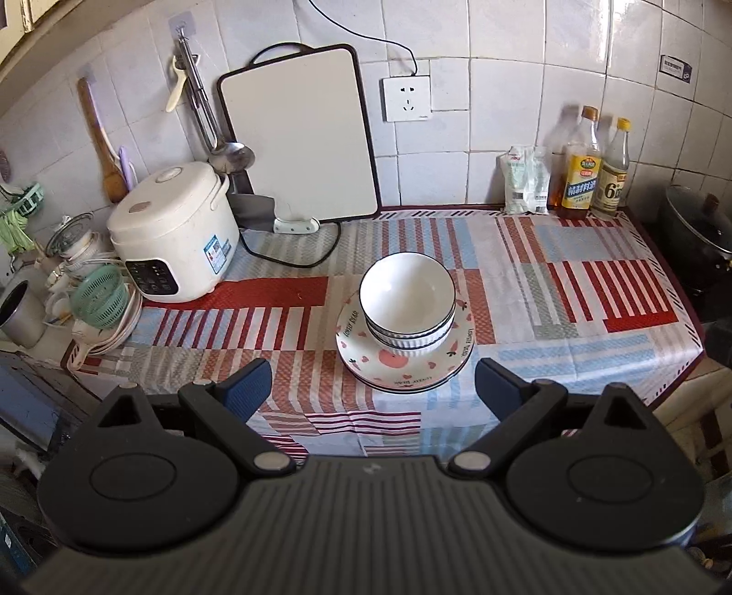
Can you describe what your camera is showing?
A kitchen counter with a striped, patchwork-style cloth holds a white rice cooker, stacked bowls on plates and a couple of bottles, with utensils hanging on the tiled wall behind and two dark gripper fingers in the foreground.

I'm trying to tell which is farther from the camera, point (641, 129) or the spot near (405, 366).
Point (641, 129)

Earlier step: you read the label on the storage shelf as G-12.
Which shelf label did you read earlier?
G-12

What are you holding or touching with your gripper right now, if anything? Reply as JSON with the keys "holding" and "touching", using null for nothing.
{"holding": null, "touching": null}

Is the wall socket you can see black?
No, it's white.

